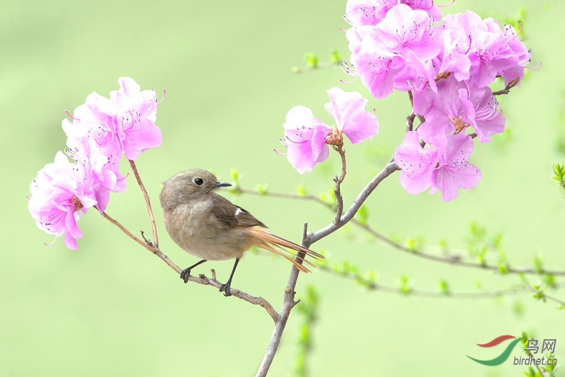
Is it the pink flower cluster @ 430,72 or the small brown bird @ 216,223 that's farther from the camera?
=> The small brown bird
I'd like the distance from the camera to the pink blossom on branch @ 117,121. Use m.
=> Around 0.642 meters
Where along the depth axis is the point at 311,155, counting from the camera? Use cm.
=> Around 64.5 centimeters
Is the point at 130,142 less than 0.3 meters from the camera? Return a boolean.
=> False
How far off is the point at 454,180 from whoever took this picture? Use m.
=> Around 0.630 meters
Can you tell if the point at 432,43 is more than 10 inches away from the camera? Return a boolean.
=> True
